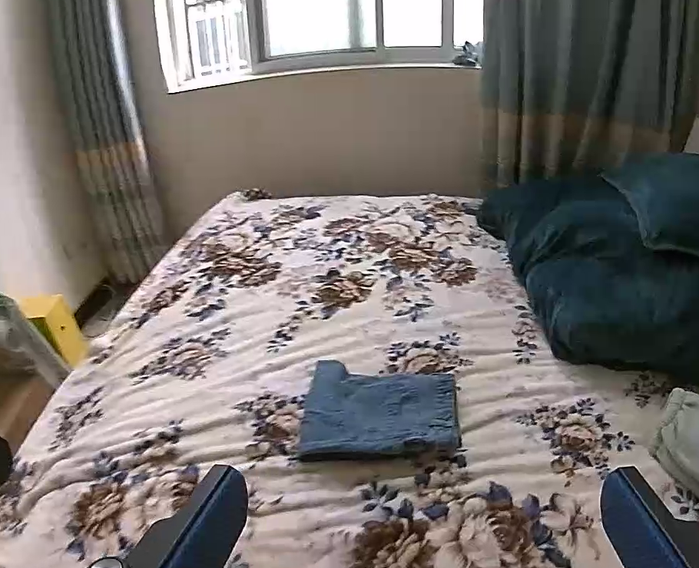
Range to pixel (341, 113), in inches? 70.4 inches.
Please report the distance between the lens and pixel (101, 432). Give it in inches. 37.5 inches.
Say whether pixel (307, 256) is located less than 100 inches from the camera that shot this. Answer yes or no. Yes.
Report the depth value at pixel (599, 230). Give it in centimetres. 101.8 centimetres.
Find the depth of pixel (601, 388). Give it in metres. 0.907 metres.
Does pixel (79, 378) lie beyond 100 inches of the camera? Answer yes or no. No.
